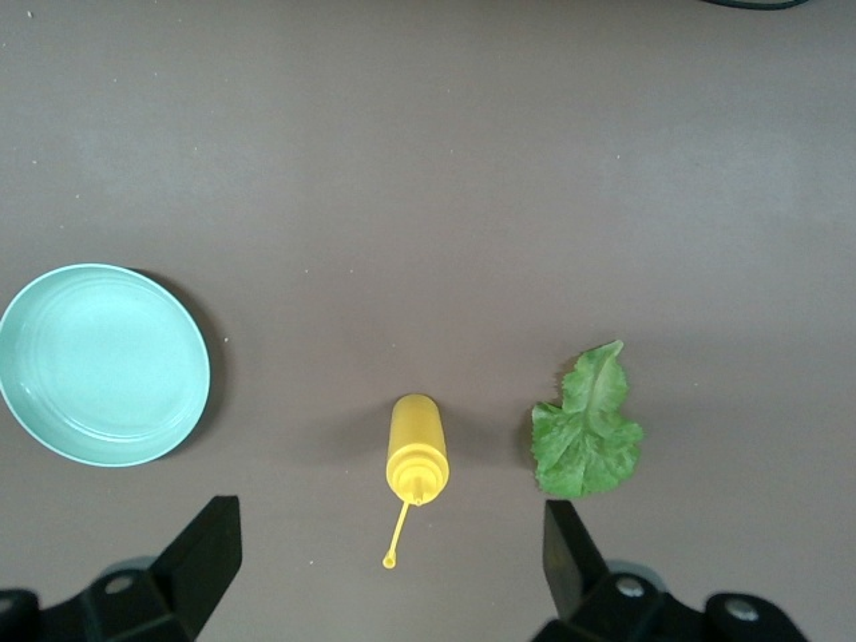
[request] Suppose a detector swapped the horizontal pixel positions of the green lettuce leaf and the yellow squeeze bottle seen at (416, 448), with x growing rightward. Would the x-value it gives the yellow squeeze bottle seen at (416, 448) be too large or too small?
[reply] Too large
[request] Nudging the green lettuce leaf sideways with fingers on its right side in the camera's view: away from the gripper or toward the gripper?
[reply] Toward the gripper
